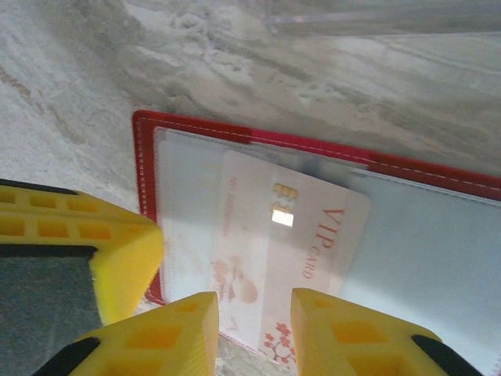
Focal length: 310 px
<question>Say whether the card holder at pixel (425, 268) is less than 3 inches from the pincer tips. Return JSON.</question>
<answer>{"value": true}</answer>
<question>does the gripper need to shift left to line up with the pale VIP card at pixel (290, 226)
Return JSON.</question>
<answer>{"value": false}</answer>
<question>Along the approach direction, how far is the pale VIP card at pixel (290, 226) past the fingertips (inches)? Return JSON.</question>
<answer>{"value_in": 1.1}</answer>
